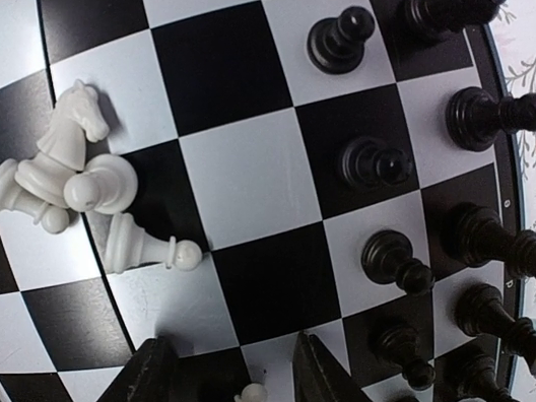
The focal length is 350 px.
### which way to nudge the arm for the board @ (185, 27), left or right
Left.

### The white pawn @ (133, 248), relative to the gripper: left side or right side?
Left.

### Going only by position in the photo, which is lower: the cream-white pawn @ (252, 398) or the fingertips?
The cream-white pawn @ (252, 398).

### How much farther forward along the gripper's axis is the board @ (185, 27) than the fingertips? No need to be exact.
Approximately 3 cm.

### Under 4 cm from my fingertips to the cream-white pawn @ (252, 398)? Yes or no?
Yes.

